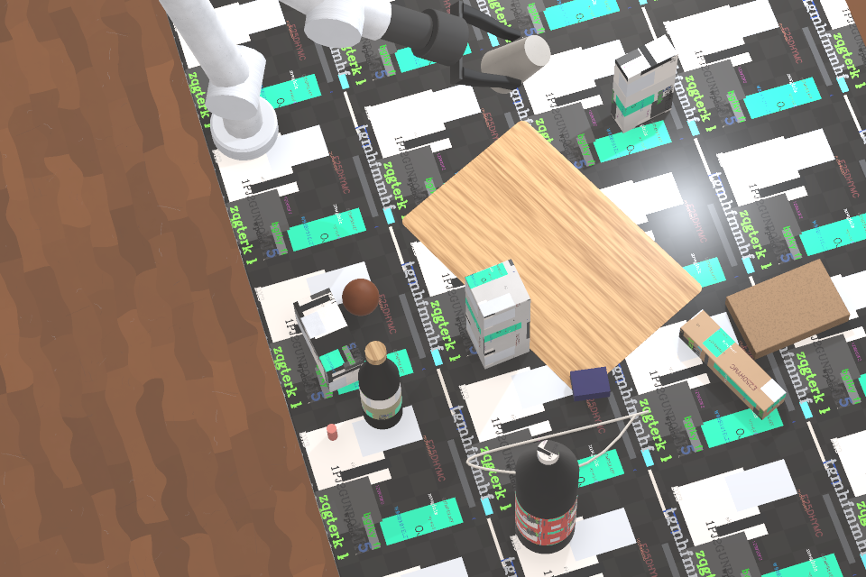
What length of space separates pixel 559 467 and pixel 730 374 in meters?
0.42

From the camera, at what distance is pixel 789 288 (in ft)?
12.55

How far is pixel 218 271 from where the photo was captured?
4.73 meters

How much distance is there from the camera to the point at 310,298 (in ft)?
12.44

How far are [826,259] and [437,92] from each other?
665 mm

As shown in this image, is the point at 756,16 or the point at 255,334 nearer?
the point at 756,16

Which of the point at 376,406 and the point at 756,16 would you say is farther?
the point at 756,16

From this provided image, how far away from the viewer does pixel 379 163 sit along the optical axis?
3960 mm

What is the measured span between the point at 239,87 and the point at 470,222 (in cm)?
41.7

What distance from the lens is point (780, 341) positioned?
3790 mm

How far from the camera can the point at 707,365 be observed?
3.80 meters

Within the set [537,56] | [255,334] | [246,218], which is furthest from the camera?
[255,334]

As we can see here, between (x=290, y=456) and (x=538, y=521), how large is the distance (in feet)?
3.57

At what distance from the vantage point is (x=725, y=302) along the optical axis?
12.596 ft

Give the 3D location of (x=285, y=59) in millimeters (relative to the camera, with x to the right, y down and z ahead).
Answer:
(-235, -365, 4041)

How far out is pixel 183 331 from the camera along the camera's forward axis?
4680mm

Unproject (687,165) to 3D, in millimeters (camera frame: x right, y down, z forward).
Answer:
(396, -191, 3945)
